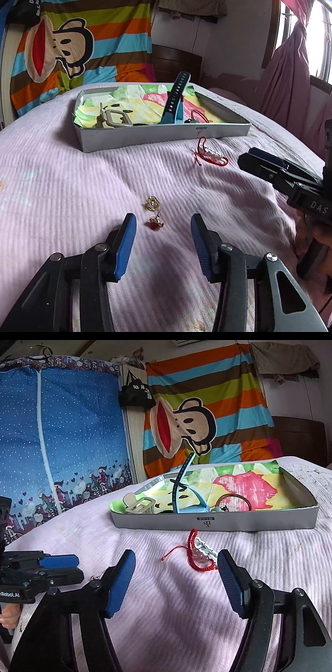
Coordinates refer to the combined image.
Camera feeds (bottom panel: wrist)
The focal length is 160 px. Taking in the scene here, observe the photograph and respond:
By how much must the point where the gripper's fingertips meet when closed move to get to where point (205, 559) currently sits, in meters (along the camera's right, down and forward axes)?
(0.037, 0.019, 0.040)

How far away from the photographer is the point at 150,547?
0.714 feet

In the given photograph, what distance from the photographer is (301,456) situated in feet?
3.464

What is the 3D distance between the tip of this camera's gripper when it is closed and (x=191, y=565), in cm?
4.8

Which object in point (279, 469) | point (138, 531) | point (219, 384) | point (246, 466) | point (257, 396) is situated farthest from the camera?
point (219, 384)

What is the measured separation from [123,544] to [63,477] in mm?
851

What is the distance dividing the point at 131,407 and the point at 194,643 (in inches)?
65.89

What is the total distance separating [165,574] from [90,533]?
169 mm

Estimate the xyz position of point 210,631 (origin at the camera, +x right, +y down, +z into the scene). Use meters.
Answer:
(0.034, 0.099, 0.092)

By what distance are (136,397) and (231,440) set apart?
939 millimetres

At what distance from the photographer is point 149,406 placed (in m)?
1.380

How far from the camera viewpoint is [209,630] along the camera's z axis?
9.2cm

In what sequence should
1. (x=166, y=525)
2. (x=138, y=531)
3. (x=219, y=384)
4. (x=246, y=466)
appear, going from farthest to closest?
(x=219, y=384) → (x=246, y=466) → (x=138, y=531) → (x=166, y=525)

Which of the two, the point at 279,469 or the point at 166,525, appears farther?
the point at 279,469

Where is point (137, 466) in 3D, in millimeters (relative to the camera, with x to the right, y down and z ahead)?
(-288, -393, 1505)

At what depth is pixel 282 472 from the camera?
300 millimetres

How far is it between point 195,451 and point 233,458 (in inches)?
14.71

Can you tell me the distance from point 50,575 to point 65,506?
88.3 cm

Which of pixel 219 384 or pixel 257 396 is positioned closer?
pixel 257 396

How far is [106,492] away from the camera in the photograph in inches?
44.27

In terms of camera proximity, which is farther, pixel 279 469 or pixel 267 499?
pixel 279 469

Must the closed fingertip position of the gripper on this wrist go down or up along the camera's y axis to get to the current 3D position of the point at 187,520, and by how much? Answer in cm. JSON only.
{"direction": "up", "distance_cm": 2.2}

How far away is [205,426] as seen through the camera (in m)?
1.385

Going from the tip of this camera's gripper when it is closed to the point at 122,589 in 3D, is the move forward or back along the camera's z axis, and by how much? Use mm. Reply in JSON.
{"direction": "back", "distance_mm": 45}

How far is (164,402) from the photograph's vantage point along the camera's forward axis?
4.616 feet

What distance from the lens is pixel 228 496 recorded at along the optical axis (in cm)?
30.3

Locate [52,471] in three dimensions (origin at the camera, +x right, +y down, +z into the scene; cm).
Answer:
(-68.9, -21.4, 75.2)
